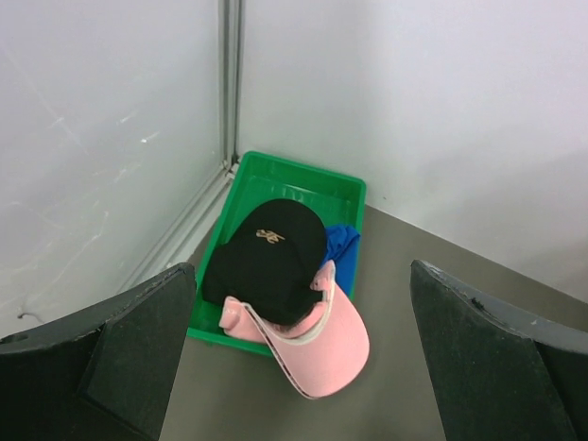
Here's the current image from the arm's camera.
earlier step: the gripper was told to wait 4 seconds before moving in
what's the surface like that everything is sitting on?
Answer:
it's a plain gray surface with white walls around it.
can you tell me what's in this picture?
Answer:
a green bin holding a black cap, a pink cap and something blue sits in a corner, with two dark gripper fingers in the foreground.
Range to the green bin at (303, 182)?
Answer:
29.8 inches
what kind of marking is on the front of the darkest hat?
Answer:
a small gold-colored emblem
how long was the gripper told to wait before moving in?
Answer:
it was told to wait 4 seconds.
